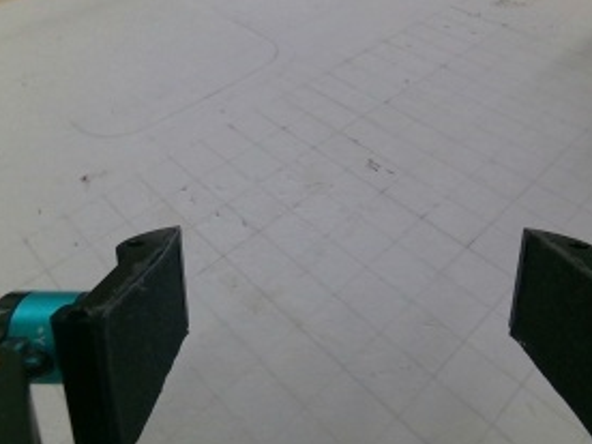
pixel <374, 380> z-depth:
15.9 cm
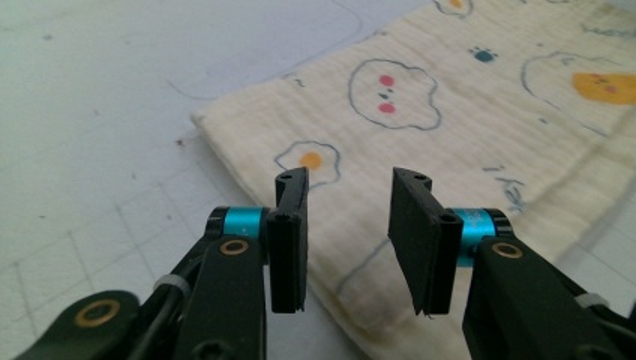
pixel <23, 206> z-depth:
13.9 cm
